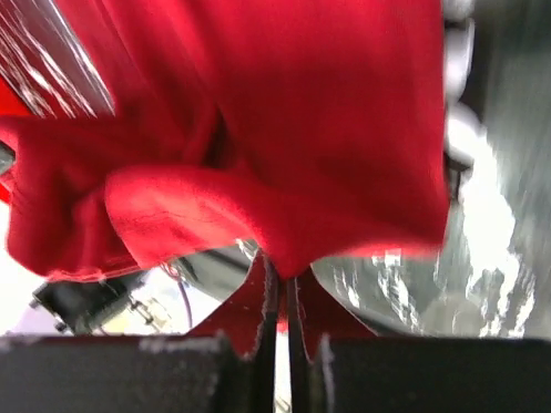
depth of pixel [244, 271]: 44 centimetres
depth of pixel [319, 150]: 19 centimetres
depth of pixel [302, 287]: 11 centimetres
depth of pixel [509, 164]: 15 centimetres
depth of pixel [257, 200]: 15 centimetres
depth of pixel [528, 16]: 11 centimetres
